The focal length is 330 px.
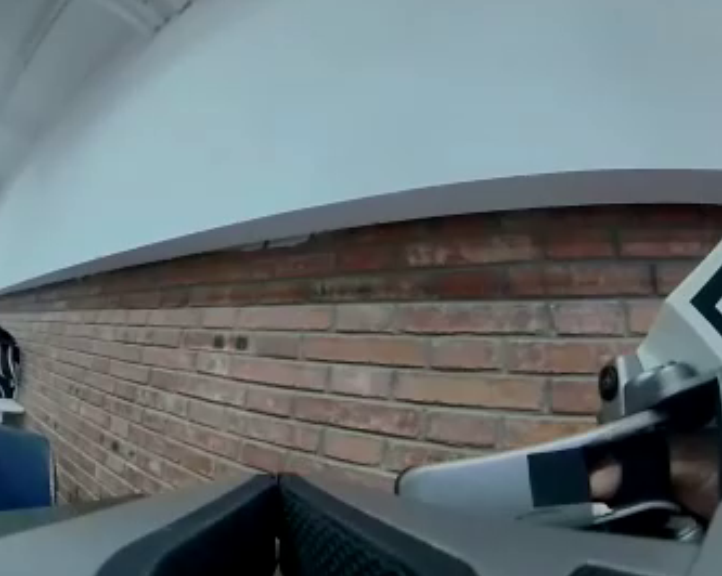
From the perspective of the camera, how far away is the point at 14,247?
1354mm

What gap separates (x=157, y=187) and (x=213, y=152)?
0.216 meters

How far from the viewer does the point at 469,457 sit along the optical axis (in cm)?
48.7

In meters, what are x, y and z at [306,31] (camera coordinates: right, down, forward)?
(-0.106, -0.692, 0.762)

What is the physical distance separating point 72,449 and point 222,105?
1287mm

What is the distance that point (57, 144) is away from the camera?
1.523 m

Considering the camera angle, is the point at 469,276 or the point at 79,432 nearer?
the point at 469,276

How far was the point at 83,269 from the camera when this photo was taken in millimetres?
915

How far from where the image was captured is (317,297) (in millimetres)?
664

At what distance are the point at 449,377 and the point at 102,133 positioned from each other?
5.541ft

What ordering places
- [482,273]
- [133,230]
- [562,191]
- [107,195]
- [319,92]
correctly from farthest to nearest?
[107,195] > [133,230] > [319,92] > [482,273] > [562,191]

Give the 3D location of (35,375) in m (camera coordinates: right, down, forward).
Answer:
(-1.546, 0.413, 1.044)

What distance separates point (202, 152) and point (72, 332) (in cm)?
97.2

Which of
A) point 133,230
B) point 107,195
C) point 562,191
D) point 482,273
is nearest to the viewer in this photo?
point 562,191

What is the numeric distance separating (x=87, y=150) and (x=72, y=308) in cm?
79.0

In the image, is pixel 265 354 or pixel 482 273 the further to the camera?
pixel 265 354

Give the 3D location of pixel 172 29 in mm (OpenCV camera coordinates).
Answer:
(-838, -1332, 1226)

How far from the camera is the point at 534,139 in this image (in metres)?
0.471

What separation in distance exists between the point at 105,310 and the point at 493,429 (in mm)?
1210

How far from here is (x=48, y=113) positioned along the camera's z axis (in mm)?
1820

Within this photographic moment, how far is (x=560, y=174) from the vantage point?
44.9 centimetres

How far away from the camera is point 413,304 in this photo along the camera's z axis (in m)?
0.598

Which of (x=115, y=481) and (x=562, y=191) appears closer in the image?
(x=562, y=191)
